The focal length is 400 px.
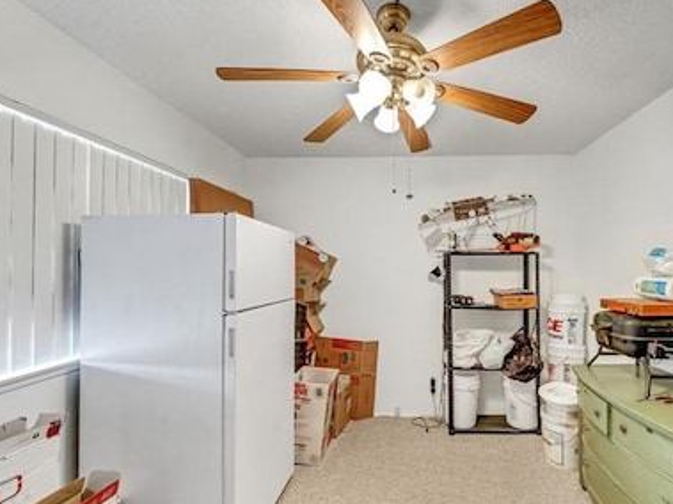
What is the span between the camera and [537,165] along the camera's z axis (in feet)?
11.0

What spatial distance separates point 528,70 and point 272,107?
1.54m

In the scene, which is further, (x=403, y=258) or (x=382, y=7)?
(x=403, y=258)

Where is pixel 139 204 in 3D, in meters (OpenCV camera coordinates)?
(-1.09, -0.26, 2.53)

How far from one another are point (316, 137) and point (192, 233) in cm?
83

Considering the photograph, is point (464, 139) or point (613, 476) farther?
point (464, 139)

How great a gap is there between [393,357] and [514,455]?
128cm

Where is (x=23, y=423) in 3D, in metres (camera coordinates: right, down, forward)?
(-1.08, 0.62, 1.62)

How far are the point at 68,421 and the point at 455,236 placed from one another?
9.08ft

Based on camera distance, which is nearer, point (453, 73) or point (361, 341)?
point (453, 73)

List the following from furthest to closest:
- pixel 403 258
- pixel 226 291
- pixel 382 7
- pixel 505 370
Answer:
pixel 403 258, pixel 505 370, pixel 226 291, pixel 382 7

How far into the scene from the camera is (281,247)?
2.32m

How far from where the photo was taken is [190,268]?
1.86m

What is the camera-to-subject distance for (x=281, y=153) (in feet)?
12.0

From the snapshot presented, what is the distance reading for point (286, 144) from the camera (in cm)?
340

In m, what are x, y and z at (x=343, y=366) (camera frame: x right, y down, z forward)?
(0.11, 1.02, 3.55)

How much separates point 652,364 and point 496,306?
1.12 m

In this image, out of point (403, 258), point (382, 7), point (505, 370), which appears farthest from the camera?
point (403, 258)

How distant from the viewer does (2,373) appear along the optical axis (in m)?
1.76

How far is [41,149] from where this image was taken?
193cm

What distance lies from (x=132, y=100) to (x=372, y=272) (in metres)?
2.14

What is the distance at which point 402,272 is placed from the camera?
3.57 m

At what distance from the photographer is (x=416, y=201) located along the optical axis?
355cm
